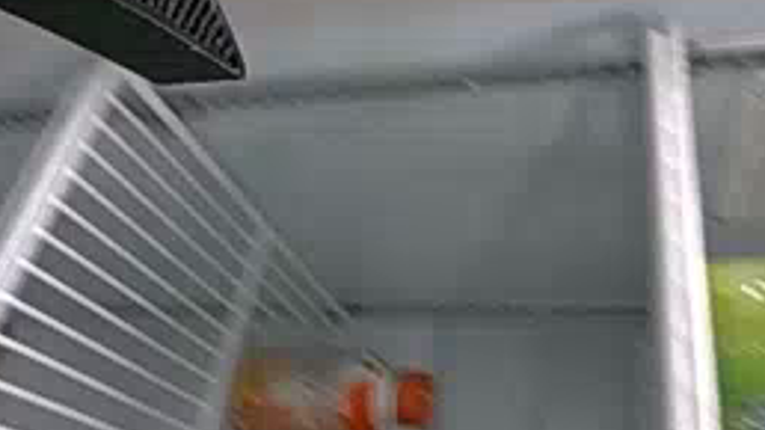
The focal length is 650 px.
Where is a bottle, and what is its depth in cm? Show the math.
Pixel: (318, 392)
Edge pixels: (232, 394), (431, 394)
Span in pixels = 431 - 232 = 199 px
Physical span ~ 12.9 cm
Distance from the camera = focal length * physical span / span in pixels = 650 * 12.9 / 199 = 42.1 cm
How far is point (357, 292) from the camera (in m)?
0.58
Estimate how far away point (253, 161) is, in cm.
42.1
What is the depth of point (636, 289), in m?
0.52
